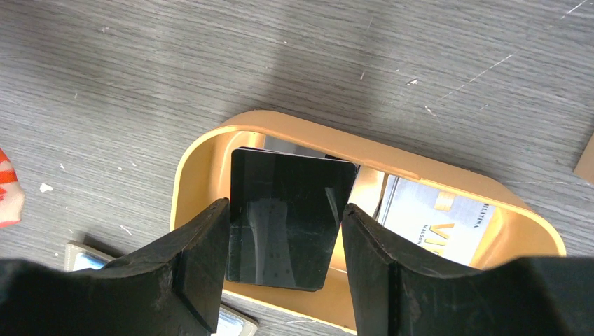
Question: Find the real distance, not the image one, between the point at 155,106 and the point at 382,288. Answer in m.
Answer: 0.162 metres.

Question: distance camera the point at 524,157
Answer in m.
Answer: 0.160 metres.

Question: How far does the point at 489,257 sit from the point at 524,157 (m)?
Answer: 0.063 metres.

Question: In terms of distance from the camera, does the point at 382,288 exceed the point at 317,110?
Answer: No.

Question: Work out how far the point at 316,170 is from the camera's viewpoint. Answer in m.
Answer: 0.132 metres.

